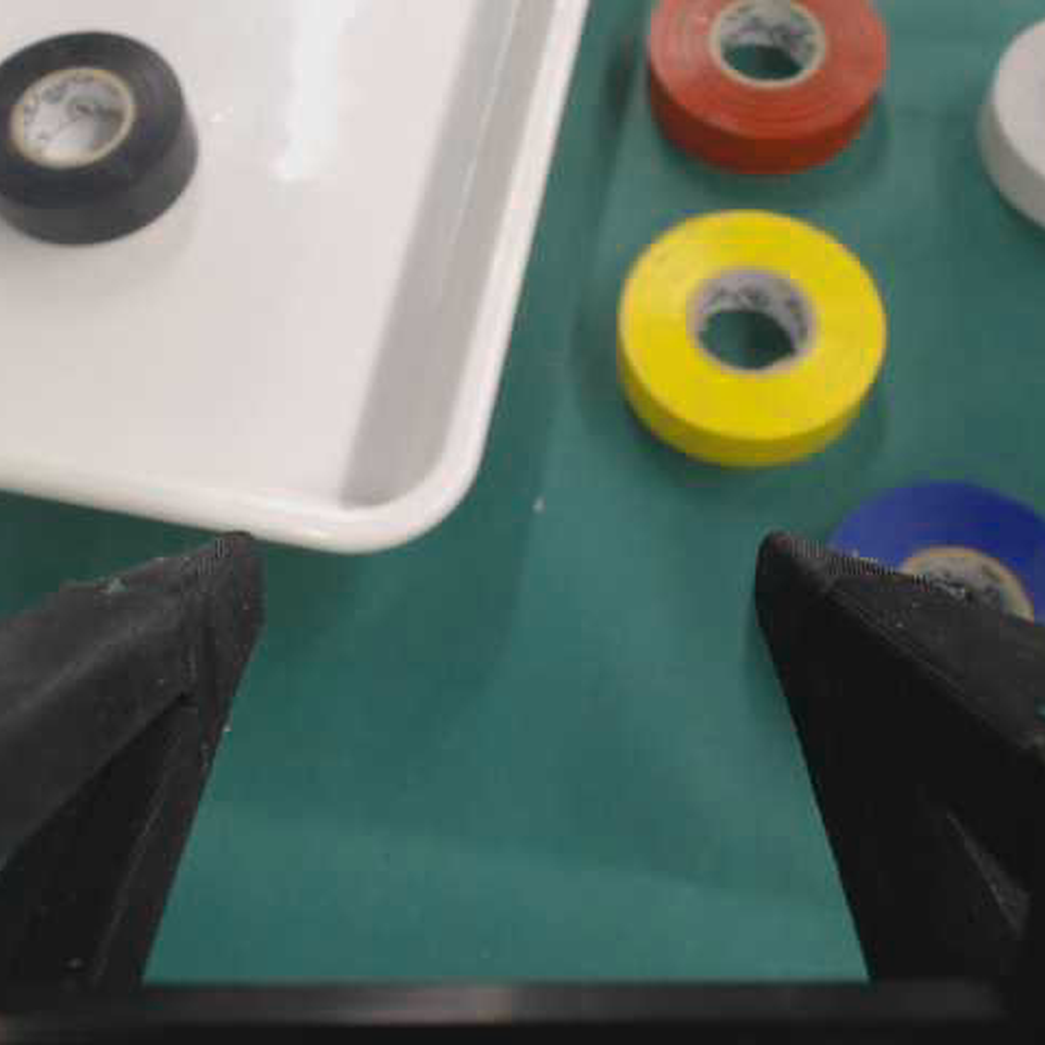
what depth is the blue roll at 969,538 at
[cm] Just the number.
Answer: 36.3
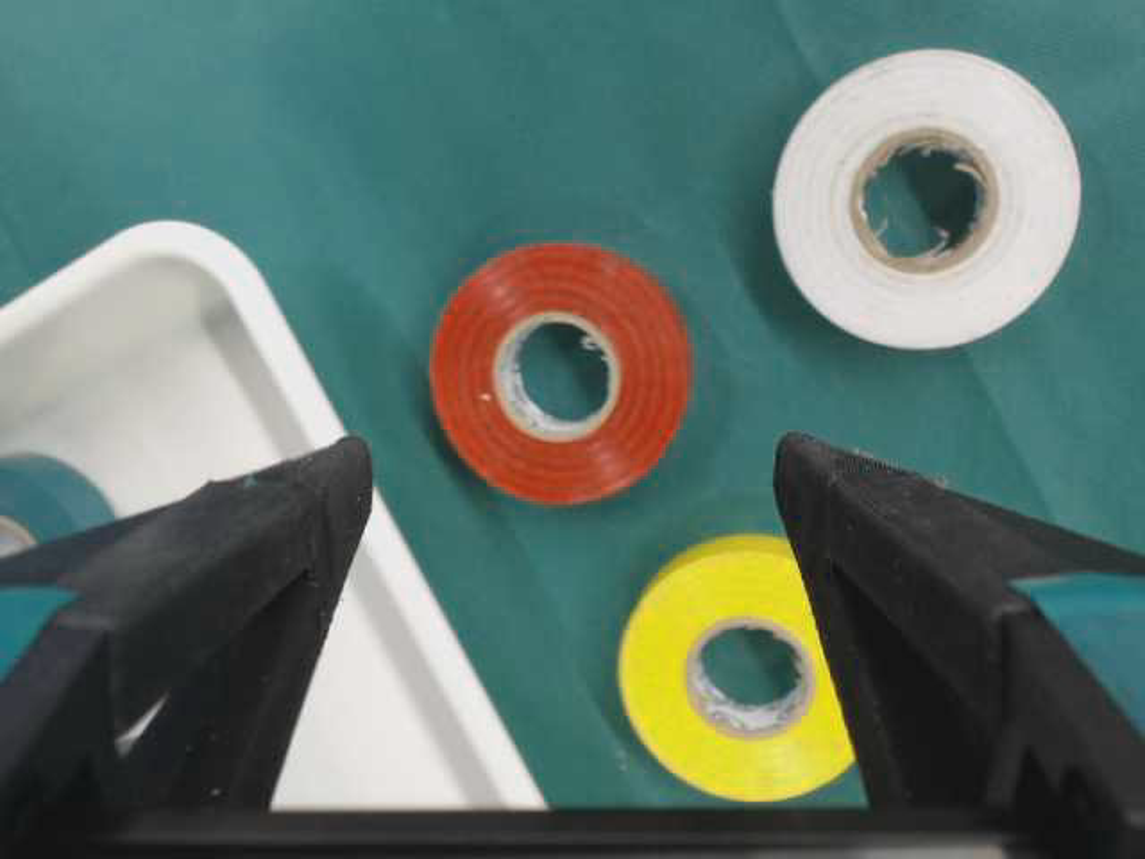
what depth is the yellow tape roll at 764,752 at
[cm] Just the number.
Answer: 32.5
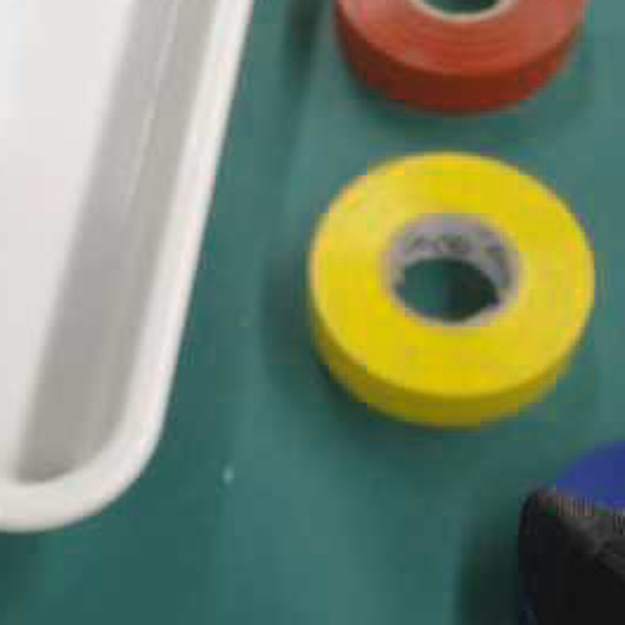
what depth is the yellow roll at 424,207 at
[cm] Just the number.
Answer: 40.2
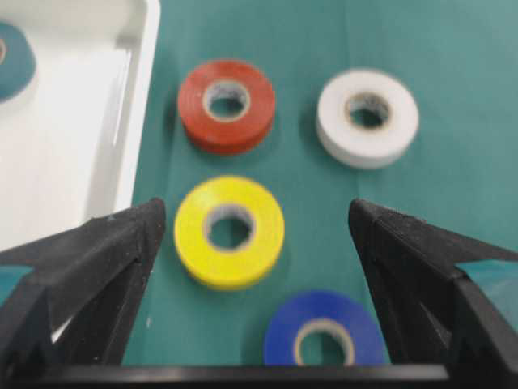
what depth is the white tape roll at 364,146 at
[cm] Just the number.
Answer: 37.7
